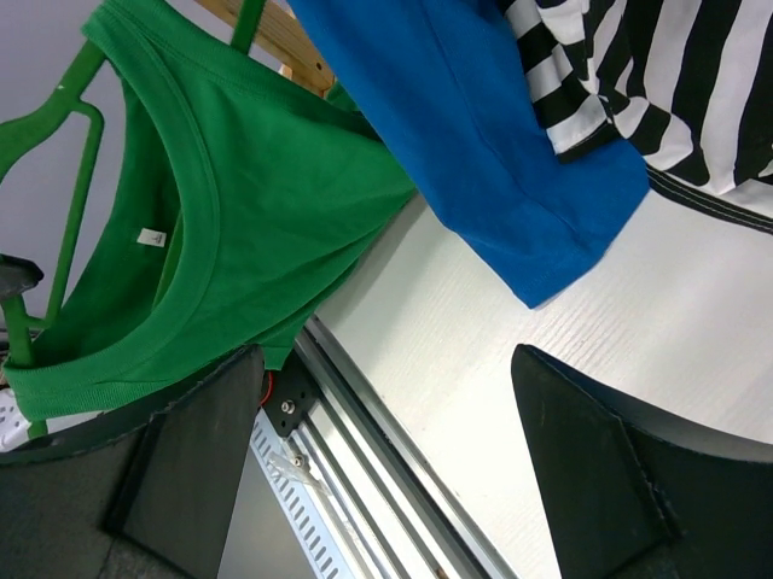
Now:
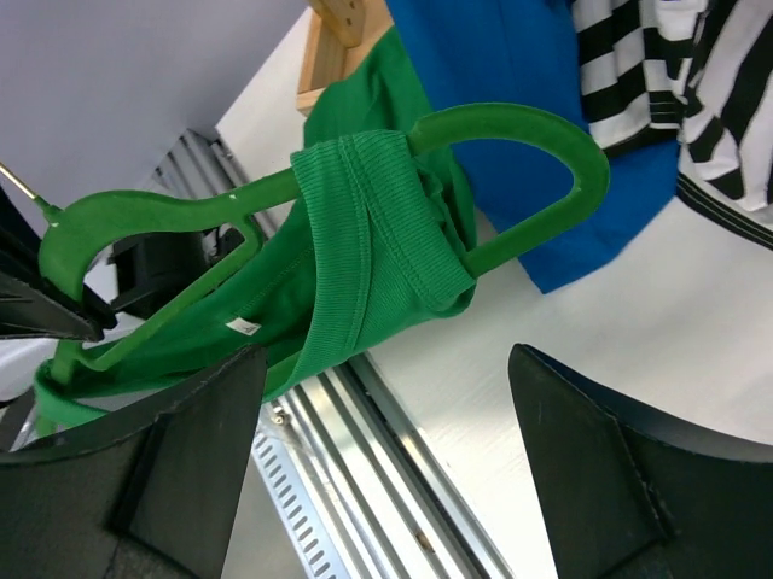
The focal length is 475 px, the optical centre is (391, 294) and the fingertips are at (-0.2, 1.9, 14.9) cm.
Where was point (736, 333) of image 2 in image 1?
[734, 326]
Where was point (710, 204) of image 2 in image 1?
[686, 192]
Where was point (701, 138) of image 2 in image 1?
[638, 130]
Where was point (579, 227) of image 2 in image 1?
[555, 233]
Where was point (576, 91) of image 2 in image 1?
[527, 99]
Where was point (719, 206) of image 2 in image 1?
[694, 194]
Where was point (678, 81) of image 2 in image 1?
[589, 81]
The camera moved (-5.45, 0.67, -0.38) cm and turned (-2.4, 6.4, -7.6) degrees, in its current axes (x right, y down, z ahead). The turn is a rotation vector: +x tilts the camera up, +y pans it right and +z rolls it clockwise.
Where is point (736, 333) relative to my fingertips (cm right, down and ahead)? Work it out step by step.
Match in image 1: (734, 326)
Lens distortion: small
Corrected for the turn = (734, 326) rotated by (2.4, -6.4, 7.6) degrees = (653, 343)
Shift in x = 653 - 736 = -83 px
Pixels from centre = 653 - 391 = 262 px
Depth = (focal length * move right - pixels from centre * move ahead) / shift = (475 * (-5.45) - 262 * (-0.38)) / (-83) = (-2588.75 - (-99.56)) / (-83) = -2489.19 / (-83) = 30.0 cm
Right of the camera ~ 22.1 cm
Down from the camera ~ 2.5 cm
Offset = (right, down, depth) - fingertips = (22.1, 2.5, 30.0) - (-0.2, 1.9, 14.9) = (22.3, 0.6, 15.1) cm
Would the fingertips close on that exact spot? no
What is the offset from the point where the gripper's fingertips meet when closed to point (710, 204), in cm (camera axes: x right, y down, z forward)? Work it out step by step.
Match in image 1: (686, 192)
Lens distortion: small
Corrected for the turn = (686, 192) rotated by (2.4, -6.4, 7.6) degrees = (630, 213)
Shift in x = 630 - 710 = -80 px
Pixels from centre = 630 - 391 = 239 px
Depth = (focal length * move right - pixels from centre * move ahead) / shift = (475 * (-5.45) - 239 * (-0.38)) / (-80) = (-2588.75 - (-90.82)) / (-80) = -2497.93 / (-80) = 31.2 cm
Right of the camera ~ 21.3 cm
Down from the camera ~ -6.0 cm
Offset = (right, down, depth) - fingertips = (21.3, -6.0, 31.2) - (-0.2, 1.9, 14.9) = (21.5, -7.9, 16.3) cm
Would the fingertips close on that exact spot? no
